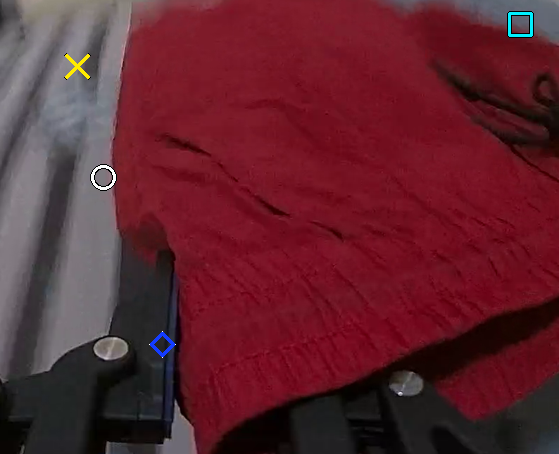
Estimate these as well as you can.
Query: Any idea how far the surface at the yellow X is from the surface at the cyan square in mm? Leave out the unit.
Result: 944
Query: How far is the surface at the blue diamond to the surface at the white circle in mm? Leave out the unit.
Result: 432
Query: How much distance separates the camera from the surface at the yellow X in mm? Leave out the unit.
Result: 681
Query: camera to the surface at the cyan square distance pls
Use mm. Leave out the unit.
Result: 780
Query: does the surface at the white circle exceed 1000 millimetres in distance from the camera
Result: No.
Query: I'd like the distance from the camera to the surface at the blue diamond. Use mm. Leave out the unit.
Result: 79
